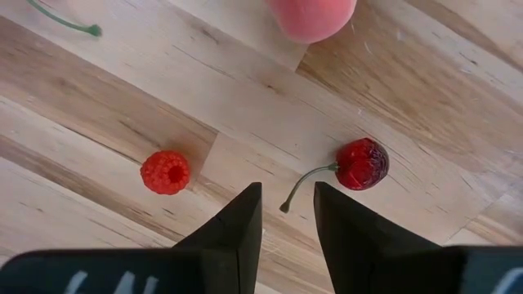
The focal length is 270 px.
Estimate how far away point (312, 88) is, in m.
0.122
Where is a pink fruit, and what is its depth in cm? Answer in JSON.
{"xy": [312, 12], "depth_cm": 8.5}
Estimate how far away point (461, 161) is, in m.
0.127
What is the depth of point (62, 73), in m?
0.135
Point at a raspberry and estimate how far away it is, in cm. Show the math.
Pixel: (165, 172)
Opposite edges: (140, 172), (190, 172)
Span in pixels = 190 - 140 = 50 px
Physical span ~ 2.5 cm
Depth = focal length * physical span / span in pixels = 270 * 2.5 / 50 = 13.5 cm
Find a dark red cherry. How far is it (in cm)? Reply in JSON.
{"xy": [361, 164], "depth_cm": 12.2}
